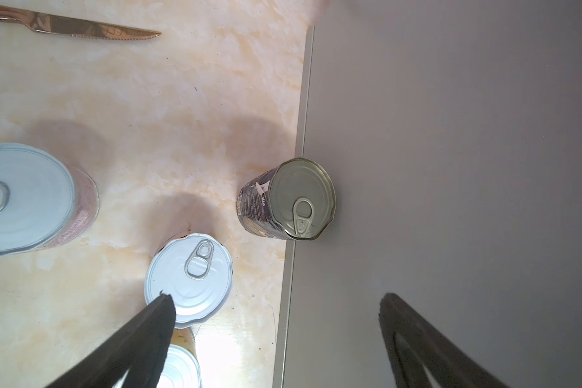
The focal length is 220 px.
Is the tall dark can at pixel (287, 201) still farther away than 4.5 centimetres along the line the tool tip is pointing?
Yep

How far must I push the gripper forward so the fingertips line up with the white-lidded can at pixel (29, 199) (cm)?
7.6

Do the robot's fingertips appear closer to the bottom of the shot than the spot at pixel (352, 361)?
Nope

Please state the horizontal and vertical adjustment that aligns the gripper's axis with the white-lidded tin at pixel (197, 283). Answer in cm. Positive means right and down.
-6.8, 7.5

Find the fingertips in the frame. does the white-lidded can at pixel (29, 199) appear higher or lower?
Higher

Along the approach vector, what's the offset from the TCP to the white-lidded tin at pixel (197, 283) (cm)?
7.7

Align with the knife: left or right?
left

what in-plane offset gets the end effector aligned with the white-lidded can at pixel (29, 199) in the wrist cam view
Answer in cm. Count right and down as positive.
-17.5, -0.8

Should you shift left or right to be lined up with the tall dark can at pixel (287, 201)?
right

